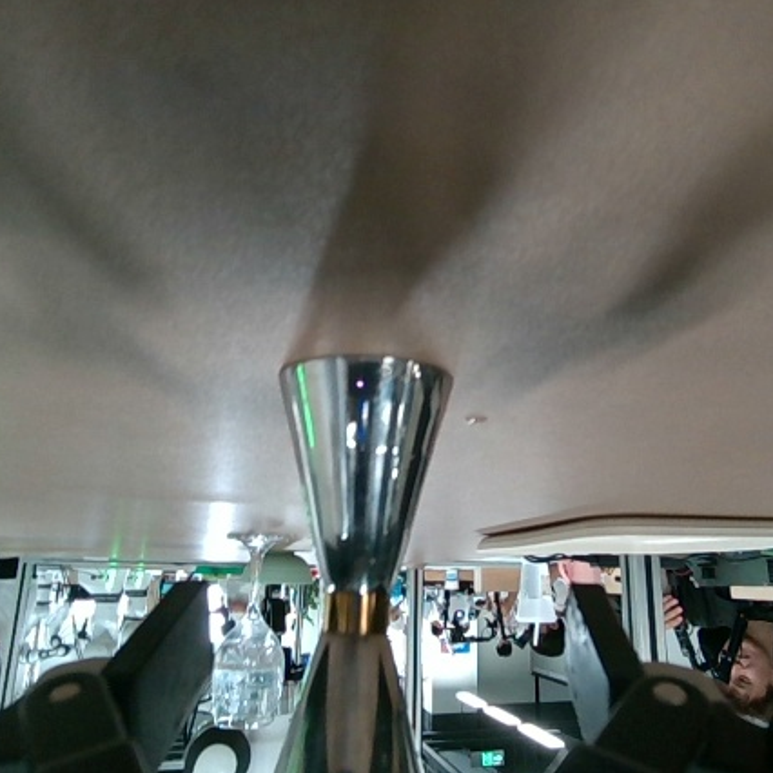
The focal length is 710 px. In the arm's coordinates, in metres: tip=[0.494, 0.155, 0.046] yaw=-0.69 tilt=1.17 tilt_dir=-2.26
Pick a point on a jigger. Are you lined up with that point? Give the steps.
Jigger: at (363, 412)
Where the gripper would land if lowered vertically: (389, 396)
Gap right in the image ~ -0.003 m
Gap up in the image ~ 0.030 m (measured in the arm's xy plane; from this camera angle, the point appears below the landing spot)
Image right, in the arm's axes = (cos(yaw), sin(yaw)) = (cos(-0.69), sin(-0.69)) = (0.771, -0.637)
Image up, in the arm's axes = (-sin(yaw), cos(yaw)) = (0.637, 0.771)
Move = gap right * image right + gap up * image up = -0.003 * (0.771, -0.637) + 0.030 * (0.637, 0.771) = (0.017, 0.025) m
Goal = tip + move = (0.494, 0.155) + (0.017, 0.025) = (0.511, 0.180) m
Distance to move = sqrt(0.017**2 + 0.025**2) = 0.030 m
Lined up (within 0.02 m)? 0.030 >= 0.02, so no
